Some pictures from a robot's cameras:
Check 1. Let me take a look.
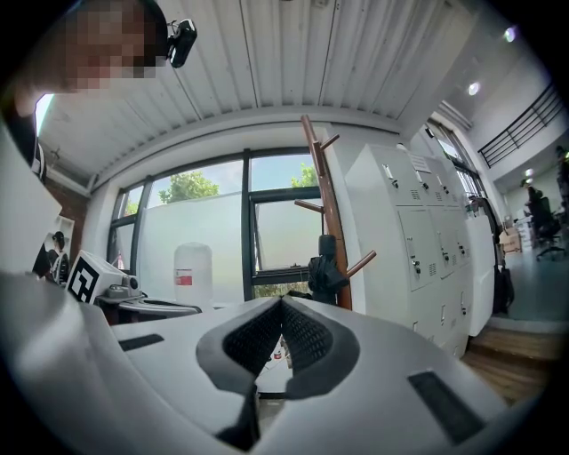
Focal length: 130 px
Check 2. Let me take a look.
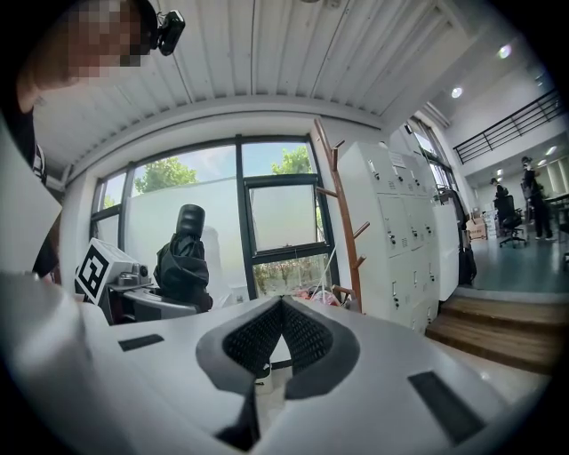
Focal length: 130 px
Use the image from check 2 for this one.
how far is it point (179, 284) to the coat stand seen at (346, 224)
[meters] 0.52 m
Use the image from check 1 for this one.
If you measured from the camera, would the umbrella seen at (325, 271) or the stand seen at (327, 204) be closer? the umbrella
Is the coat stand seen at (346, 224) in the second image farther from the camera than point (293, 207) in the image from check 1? no
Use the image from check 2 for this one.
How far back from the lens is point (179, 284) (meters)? 0.12 m
